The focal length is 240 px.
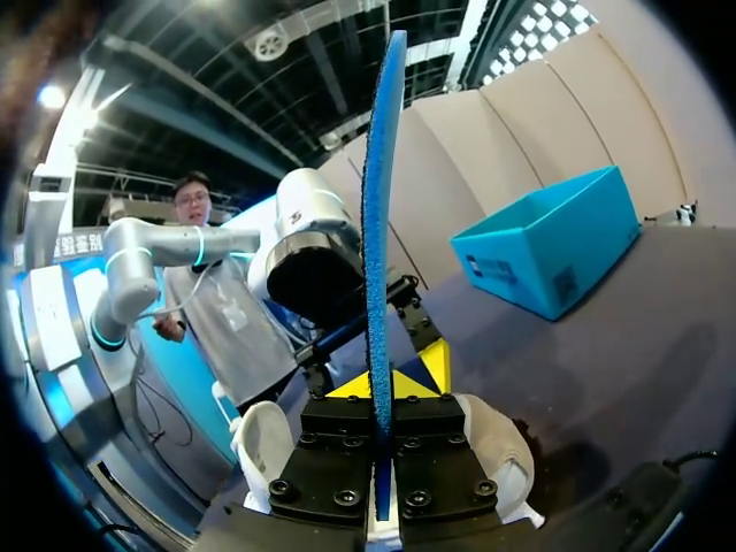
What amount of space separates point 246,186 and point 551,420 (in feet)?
21.98

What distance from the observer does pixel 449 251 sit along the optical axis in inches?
69.66

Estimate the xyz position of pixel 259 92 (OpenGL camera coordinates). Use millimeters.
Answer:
(-2311, 3525, -2990)

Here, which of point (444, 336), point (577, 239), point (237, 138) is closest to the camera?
point (577, 239)

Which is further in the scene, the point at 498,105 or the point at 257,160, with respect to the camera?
the point at 257,160

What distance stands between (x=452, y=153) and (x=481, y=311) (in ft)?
4.95

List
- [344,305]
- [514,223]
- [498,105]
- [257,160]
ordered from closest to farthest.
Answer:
1. [344,305]
2. [514,223]
3. [498,105]
4. [257,160]

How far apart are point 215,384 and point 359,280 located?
225.4cm

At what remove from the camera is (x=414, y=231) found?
5.908ft

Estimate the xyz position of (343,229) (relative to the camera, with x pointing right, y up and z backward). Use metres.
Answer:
(-0.046, 0.060, -0.264)

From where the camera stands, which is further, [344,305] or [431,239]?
[431,239]

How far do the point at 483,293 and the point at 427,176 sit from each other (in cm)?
139.1

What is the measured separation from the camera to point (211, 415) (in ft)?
5.23

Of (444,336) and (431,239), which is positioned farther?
(431,239)

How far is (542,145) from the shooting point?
5.035 ft

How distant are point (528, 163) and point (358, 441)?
7.647ft

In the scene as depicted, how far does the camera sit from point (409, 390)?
0.311ft

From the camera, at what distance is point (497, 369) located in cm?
27.7

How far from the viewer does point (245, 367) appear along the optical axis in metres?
0.81

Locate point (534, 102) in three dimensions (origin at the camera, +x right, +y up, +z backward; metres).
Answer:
(1.309, 1.573, -1.364)

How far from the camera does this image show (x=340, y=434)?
0.236 feet

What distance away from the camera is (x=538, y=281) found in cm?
28.0

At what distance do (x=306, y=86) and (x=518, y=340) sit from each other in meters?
5.43
